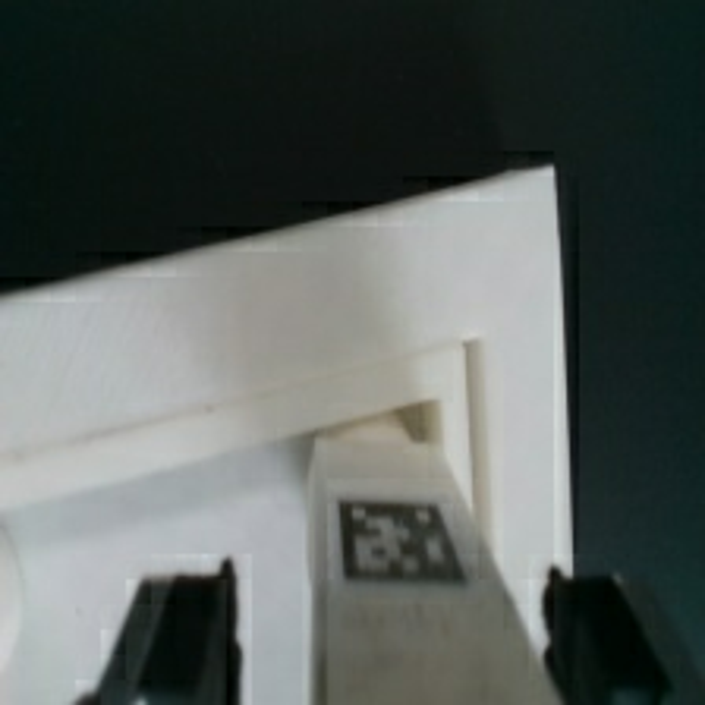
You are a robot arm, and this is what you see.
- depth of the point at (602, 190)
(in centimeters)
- The distance from the camera to the point at (602, 190) comes out to 14.3 cm.
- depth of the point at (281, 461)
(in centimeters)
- The distance from the camera to the point at (281, 461) comes out to 14.0 cm.
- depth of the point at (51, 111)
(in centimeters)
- The distance from the camera to the point at (51, 111) comes out to 12.9 cm.
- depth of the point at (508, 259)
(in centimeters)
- The distance from the camera to the point at (508, 259) comes out to 11.5 cm.
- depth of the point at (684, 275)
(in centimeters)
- The distance from the camera to the point at (684, 275) comes out to 14.8 cm.
